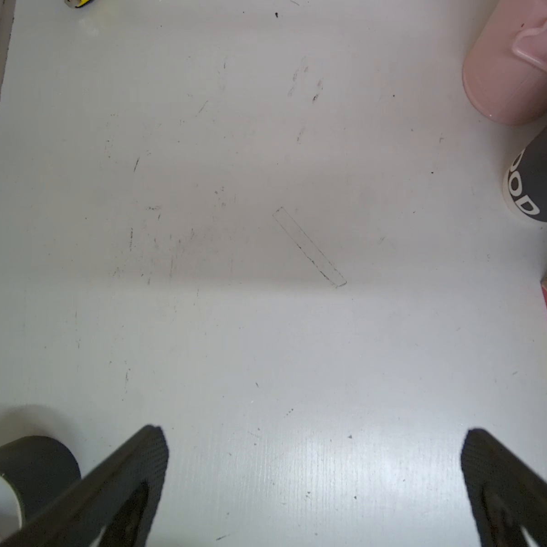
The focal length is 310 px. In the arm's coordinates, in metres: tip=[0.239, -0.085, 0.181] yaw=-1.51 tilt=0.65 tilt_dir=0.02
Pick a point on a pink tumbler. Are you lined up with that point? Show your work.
Pink tumbler: pixel (508, 80)
Where the gripper would land if it went straight down: (308, 372)
Offset right in the image ≈ 0.166 m
Offset up in the image ≈ 0.223 m
Image right, in the arm's axes = (cos(yaw), sin(yaw)) = (cos(-1.51), sin(-1.51)) = (0.061, -0.998)
Image up, in the arm's axes = (-sin(yaw), cos(yaw)) = (0.998, 0.061)
Move = offset right * image right + offset up * image up = 0.166 * (0.061, -0.998) + 0.223 * (0.998, 0.061) = (0.233, -0.152) m
Target = tip + move = (0.239, -0.085) + (0.233, -0.152) = (0.472, -0.237) m
Length of the move = sqrt(0.233^2 + (-0.152)^2) = 0.278 m
Lined up (within 0.02 m)? 0.278 >= 0.02, so no
